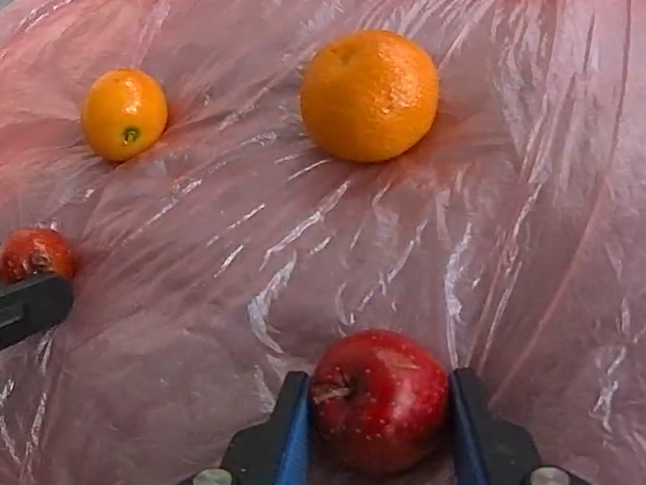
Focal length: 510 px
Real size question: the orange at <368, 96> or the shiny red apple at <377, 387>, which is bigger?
the orange
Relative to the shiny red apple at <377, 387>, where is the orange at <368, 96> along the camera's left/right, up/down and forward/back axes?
0.3 cm left, 7.3 cm up and 4.3 cm forward
